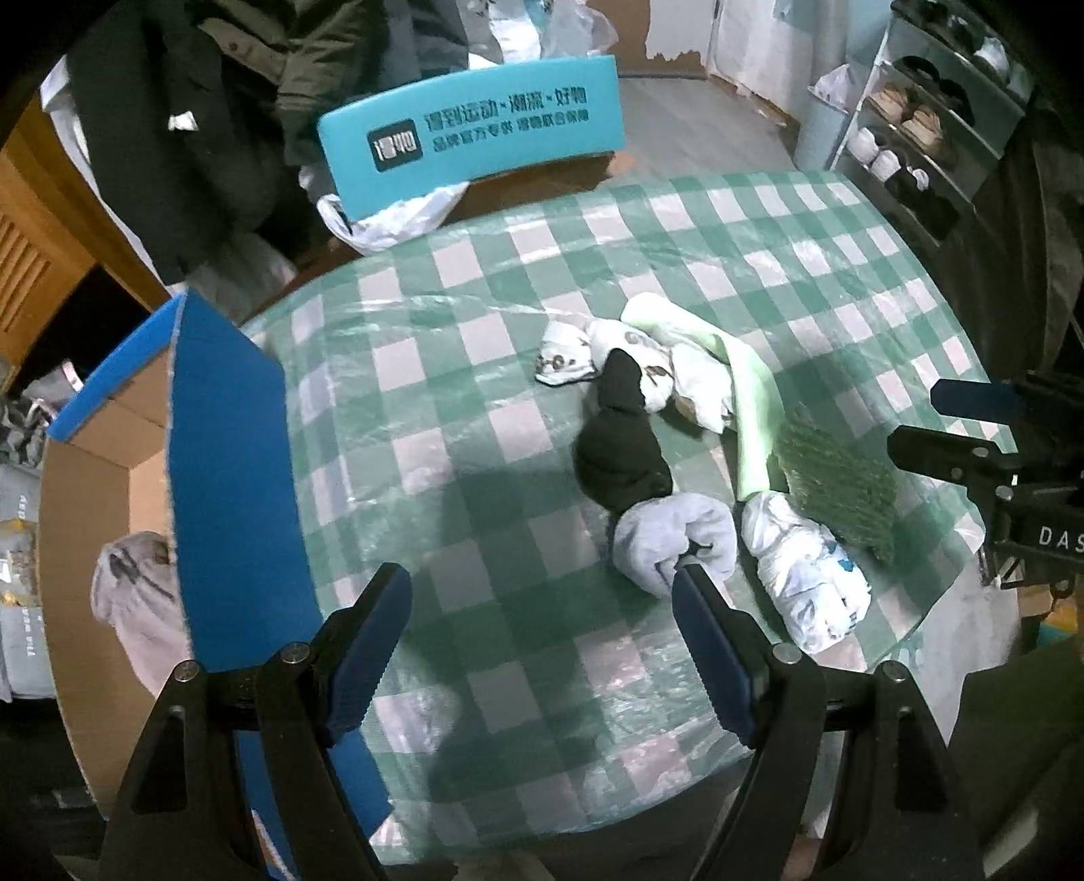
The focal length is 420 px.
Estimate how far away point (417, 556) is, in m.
0.213
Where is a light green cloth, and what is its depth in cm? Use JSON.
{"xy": [758, 405], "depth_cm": 21.9}
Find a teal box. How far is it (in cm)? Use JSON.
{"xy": [404, 141], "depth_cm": 32.4}
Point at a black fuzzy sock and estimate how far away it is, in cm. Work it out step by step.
Position in the image: (622, 469)
Opposite edges: (575, 445), (649, 423)
Size in pixels = sqrt((649 - 575)^2 + (445 - 423)^2) = 77 px
Real size: about 3.9 cm
Distance = focal length * real size / size in pixels = 420 * 3.9 / 77 = 21.3 cm
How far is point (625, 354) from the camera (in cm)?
19.2
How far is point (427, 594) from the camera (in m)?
0.207
